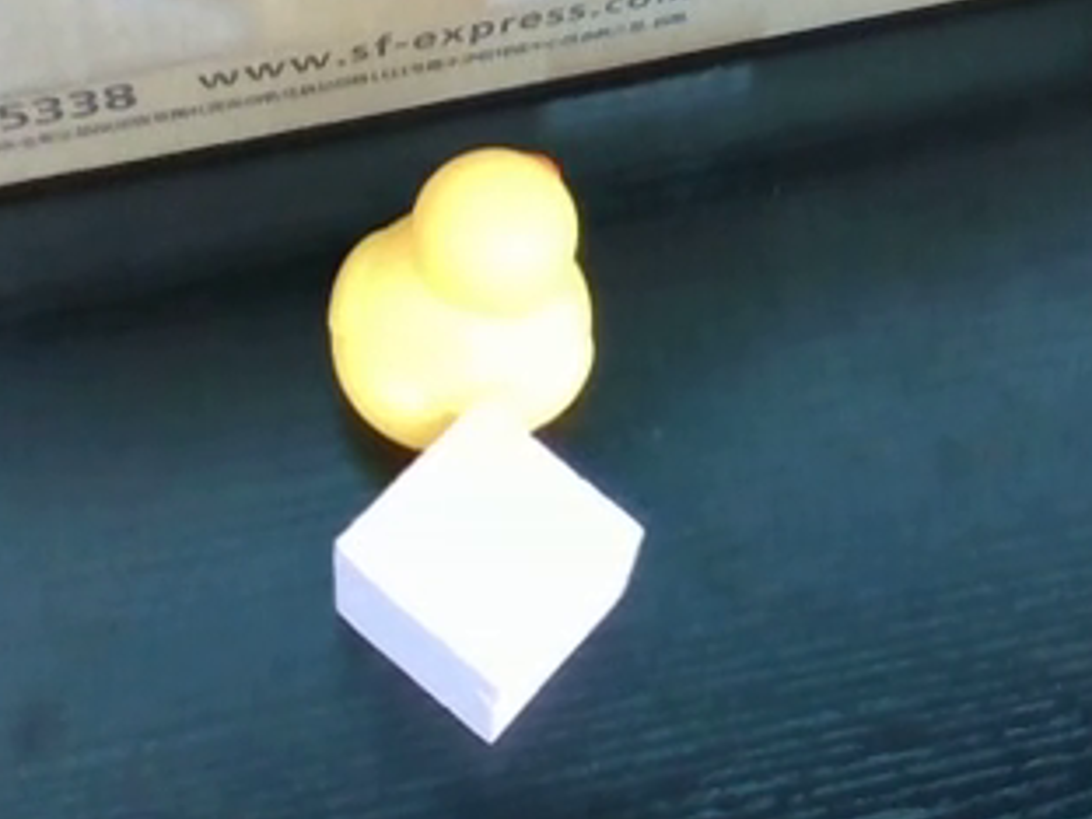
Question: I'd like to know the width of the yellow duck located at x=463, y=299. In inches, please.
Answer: 1.8 in wide.

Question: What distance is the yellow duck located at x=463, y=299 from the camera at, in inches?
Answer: Around 14.5 in.

